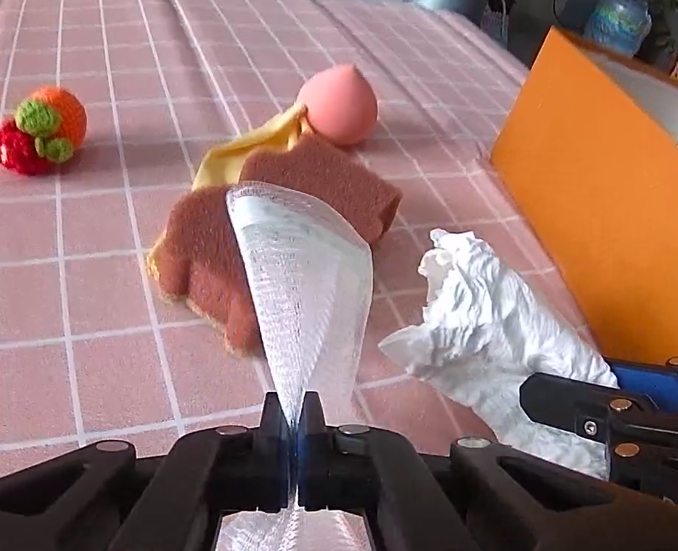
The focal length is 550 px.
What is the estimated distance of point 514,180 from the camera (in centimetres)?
37.9

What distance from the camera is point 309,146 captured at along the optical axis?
0.931 ft

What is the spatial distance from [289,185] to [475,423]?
0.464ft

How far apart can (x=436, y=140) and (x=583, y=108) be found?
12.6cm

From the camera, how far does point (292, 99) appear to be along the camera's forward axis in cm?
39.3

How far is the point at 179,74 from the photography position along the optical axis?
1.248 feet

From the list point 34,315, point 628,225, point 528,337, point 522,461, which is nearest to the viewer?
point 522,461

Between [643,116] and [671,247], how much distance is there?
7.4 cm

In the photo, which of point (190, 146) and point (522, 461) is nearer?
point (522, 461)

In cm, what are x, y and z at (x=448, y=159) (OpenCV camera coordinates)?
(8.1, -8.5, 39.3)

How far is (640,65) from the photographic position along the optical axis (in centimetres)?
36.7

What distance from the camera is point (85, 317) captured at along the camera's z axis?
0.730 feet

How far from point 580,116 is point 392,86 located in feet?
0.614

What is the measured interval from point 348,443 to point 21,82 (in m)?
0.363

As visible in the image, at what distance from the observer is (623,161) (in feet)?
0.920

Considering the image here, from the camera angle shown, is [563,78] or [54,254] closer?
[54,254]

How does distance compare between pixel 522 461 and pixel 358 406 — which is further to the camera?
pixel 358 406

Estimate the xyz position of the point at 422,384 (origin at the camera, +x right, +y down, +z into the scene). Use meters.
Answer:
(0.039, 0.050, 0.249)

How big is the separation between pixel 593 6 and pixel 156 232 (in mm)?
2692

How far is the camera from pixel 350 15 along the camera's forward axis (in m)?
0.562

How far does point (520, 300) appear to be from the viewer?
0.626 ft

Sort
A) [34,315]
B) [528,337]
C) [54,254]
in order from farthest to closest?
[54,254]
[34,315]
[528,337]

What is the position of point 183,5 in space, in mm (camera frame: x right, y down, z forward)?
(-148, -265, 477)
